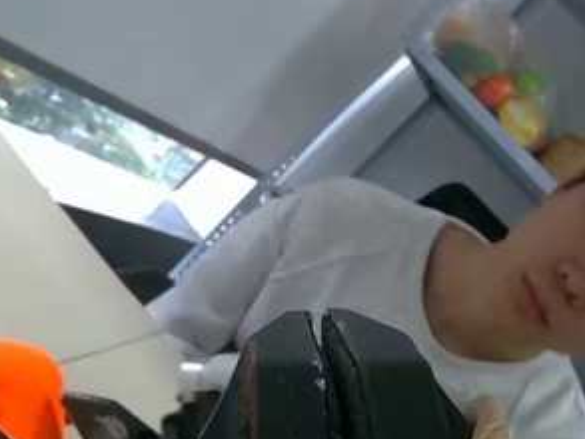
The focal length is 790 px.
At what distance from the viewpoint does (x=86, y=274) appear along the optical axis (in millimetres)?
664

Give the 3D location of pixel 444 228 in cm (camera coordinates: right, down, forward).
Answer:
(15.5, 1.1, 83.6)

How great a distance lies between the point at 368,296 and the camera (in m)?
0.823

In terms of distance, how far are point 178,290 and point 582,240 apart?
0.438m

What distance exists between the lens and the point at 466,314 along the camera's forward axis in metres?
0.768

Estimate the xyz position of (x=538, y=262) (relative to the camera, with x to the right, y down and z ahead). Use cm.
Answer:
(21.0, 3.8, 69.4)

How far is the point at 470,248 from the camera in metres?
0.799

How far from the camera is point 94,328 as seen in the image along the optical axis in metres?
0.600

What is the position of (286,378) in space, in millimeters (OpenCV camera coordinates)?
(-1, 15, 73)

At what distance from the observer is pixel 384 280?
0.822 meters

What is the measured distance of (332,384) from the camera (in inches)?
3.00

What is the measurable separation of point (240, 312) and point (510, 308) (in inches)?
11.79

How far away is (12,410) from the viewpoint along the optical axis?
0.366m

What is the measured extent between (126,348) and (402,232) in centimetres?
33.9

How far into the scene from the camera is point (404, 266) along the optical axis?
82.0cm
